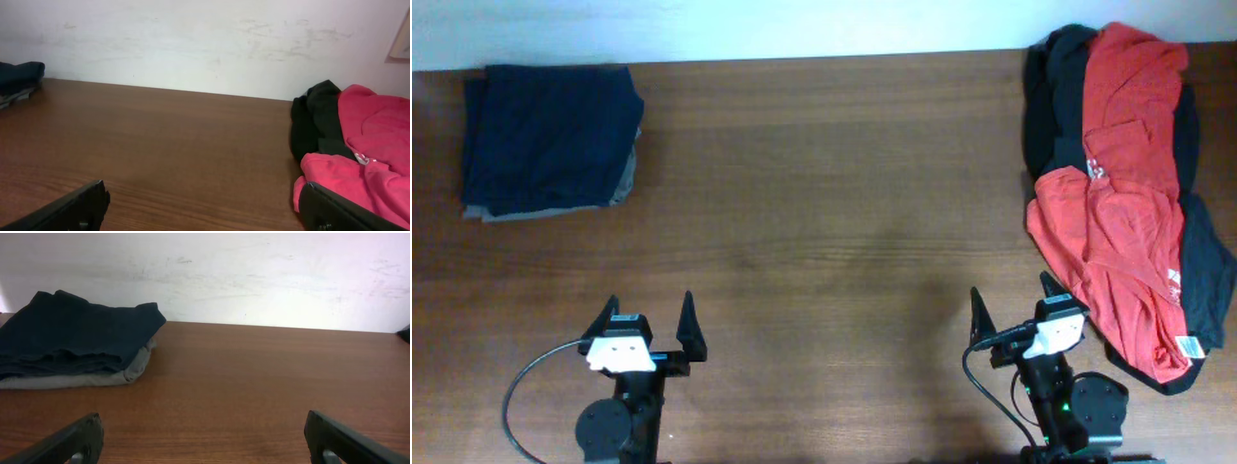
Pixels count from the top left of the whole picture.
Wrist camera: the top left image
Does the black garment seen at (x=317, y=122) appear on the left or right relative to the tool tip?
The lateral correction needed for the black garment seen at (x=317, y=122) is to the right.
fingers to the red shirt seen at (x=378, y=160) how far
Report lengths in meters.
The red shirt seen at (x=378, y=160) lies roughly 0.351 meters from the fingertips.
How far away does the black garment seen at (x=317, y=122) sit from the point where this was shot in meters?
The black garment seen at (x=317, y=122) lies at roughly 0.447 meters from the camera.
